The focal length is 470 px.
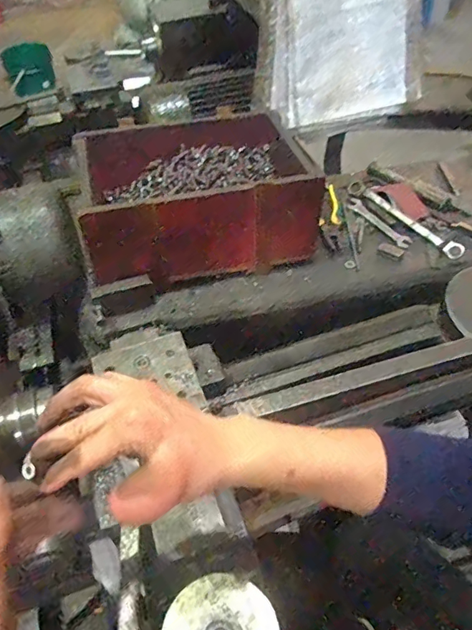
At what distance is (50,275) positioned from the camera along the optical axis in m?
0.708

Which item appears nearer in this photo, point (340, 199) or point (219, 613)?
point (219, 613)

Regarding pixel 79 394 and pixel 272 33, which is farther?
pixel 272 33

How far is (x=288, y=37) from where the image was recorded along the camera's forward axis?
0.827m

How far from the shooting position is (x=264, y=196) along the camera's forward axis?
0.783m

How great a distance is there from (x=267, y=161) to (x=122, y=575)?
2.218 ft

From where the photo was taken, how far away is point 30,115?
1228 millimetres

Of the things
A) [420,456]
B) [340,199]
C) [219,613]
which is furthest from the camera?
[340,199]

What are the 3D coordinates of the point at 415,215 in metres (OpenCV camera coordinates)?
(0.322, -0.178, 0.858)

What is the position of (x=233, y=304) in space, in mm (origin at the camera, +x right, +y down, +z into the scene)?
(-5, -17, 756)

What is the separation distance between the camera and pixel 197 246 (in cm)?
75.7

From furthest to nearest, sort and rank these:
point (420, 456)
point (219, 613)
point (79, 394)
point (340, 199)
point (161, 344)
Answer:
point (340, 199) > point (420, 456) > point (161, 344) > point (219, 613) > point (79, 394)

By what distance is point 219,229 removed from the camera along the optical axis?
76.4cm

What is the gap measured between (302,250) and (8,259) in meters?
0.459

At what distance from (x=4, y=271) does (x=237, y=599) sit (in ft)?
1.743

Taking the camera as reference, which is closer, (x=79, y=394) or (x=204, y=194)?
(x=79, y=394)

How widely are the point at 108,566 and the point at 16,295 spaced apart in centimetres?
42.8

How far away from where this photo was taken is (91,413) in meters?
0.302

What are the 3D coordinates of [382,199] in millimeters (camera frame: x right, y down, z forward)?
(271, -214, 884)

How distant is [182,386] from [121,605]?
0.724 ft

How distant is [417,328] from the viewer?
2.324 ft

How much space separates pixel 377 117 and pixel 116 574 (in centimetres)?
90.3

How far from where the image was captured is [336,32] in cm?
83.3
